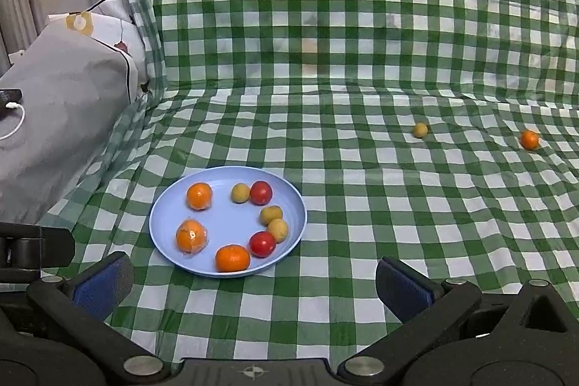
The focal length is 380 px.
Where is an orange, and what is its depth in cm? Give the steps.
Pixel: (231, 259)
Opposite edges: (215, 258), (250, 258)
Apparent size = 250 − 215 = 35 px
Physical size ≈ 3.8 cm
Depth = focal length × physical size ÷ apparent size = 380 × 3.8 ÷ 35 = 41.3 cm
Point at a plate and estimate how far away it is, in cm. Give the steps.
Pixel: (231, 223)
Opposite edges: (149, 222), (306, 222)
Apparent size = 306 − 149 = 157 px
Physical size ≈ 19.6 cm
Depth = focal length × physical size ÷ apparent size = 380 × 19.6 ÷ 157 = 47.4 cm
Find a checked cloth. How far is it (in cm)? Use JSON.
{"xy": [303, 25], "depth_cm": 74.2}
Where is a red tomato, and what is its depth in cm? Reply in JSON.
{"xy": [262, 243], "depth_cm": 42.3}
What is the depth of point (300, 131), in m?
0.65
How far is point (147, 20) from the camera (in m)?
0.72
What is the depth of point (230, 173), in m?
0.54
